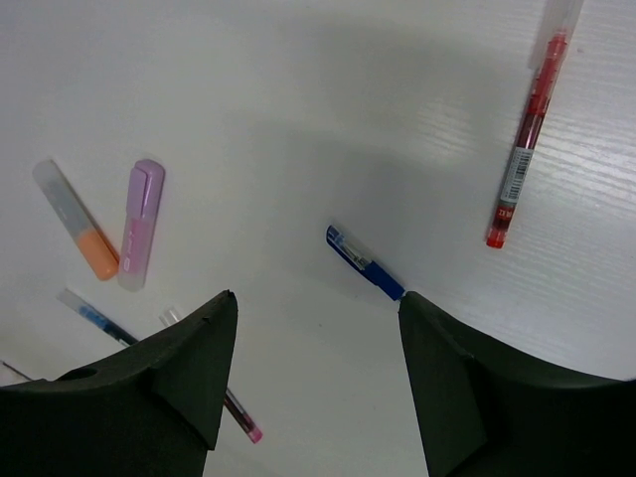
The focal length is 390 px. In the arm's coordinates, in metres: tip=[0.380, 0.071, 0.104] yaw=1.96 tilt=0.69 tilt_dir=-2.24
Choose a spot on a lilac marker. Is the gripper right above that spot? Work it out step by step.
Lilac marker: at (144, 188)
Where the gripper would land: (387, 232)
Gap right in the image ≈ -0.187 m
Gap up in the image ≈ 0.021 m
Image right, in the arm's axes = (cos(yaw), sin(yaw)) = (cos(1.96), sin(1.96)) = (-0.379, 0.925)
Image up, in the arm's axes = (-sin(yaw), cos(yaw)) = (-0.925, -0.379)
Move = gap right × image right + gap up × image up = -0.187 × (-0.379, 0.925) + 0.021 × (-0.925, -0.379) = (0.051, -0.181) m
New position = tip + move = (0.380, 0.071) + (0.051, -0.181) = (0.431, -0.110) m
Distance to move = √(0.051² + (-0.181)²) = 0.188 m
Lined up (within 0.02 m)? 0.188 ≥ 0.02, so no
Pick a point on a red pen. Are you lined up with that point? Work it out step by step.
Red pen: at (561, 25)
Where the gripper would land: (387, 232)
Gap right in the image ≈ 0.084 m
Gap up in the image ≈ 0.113 m
Image right, in the arm's axes = (cos(yaw), sin(yaw)) = (cos(1.96), sin(1.96)) = (-0.379, 0.925)
Image up, in the arm's axes = (-sin(yaw), cos(yaw)) = (-0.925, -0.379)
Move = gap right × image right + gap up × image up = 0.084 × (-0.379, 0.925) + 0.113 × (-0.925, -0.379) = (-0.136, 0.035) m
New position = tip + move = (0.380, 0.071) + (-0.136, 0.035) = (0.244, 0.106) m
Distance to move = √((-0.136)² + 0.035²) = 0.140 m
Lined up (within 0.02 m)? 0.140 ≥ 0.02, so no
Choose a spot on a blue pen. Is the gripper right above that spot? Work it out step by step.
Blue pen: at (345, 245)
Where the gripper would land: (387, 232)
Gap right in the image ≈ -0.027 m
Gap up in the image ≈ -0.011 m
Image right, in the arm's axes = (cos(yaw), sin(yaw)) = (cos(1.96), sin(1.96)) = (-0.379, 0.925)
Image up, in the arm's axes = (-sin(yaw), cos(yaw)) = (-0.925, -0.379)
Move = gap right × image right + gap up × image up = -0.027 × (-0.379, 0.925) + (-0.011) × (-0.925, -0.379) = (0.020, -0.021) m
New position = tip + move = (0.380, 0.071) + (0.020, -0.021) = (0.400, 0.050) m
Distance to move = √(0.020² + (-0.021)²) = 0.029 m
Lined up (within 0.02 m)? 0.029 ≥ 0.02, so no
